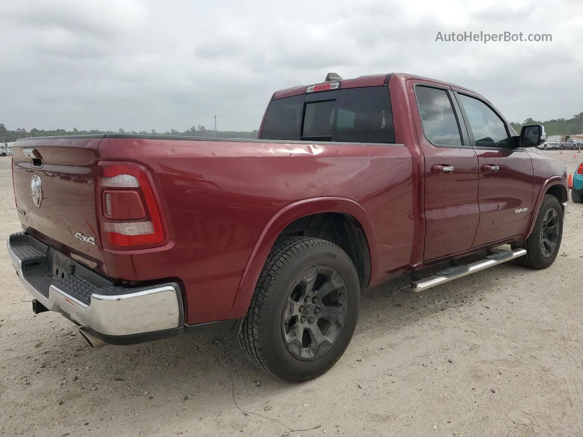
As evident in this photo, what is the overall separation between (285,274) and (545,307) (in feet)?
8.90

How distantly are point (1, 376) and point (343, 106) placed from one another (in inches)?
121

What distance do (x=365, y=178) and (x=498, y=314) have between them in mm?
1879

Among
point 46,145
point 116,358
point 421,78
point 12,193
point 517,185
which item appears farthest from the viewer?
point 12,193

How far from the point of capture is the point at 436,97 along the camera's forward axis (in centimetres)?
361

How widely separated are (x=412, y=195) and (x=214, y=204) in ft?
5.30

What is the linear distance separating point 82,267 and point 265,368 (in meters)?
1.12

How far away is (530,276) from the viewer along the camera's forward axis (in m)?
4.73

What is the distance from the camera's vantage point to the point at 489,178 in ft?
12.5

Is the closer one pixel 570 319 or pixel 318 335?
pixel 318 335

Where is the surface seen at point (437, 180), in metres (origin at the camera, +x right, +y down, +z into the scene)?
(1.10, -0.28, 3.28)

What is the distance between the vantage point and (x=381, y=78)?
3385 mm

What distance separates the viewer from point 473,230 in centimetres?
373

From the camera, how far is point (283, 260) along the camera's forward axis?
94.8 inches

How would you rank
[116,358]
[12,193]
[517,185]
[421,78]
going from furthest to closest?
[12,193]
[517,185]
[421,78]
[116,358]

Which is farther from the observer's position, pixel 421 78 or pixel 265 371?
pixel 421 78

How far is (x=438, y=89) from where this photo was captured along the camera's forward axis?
12.0ft

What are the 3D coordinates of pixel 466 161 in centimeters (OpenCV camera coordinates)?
(143, -46, 355)

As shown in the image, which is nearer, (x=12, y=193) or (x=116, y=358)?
(x=116, y=358)

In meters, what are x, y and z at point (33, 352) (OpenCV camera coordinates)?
(-1.79, 0.93, 3.02)

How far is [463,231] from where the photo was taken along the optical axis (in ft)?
11.8

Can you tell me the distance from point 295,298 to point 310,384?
0.54 meters

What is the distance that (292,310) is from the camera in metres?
2.52
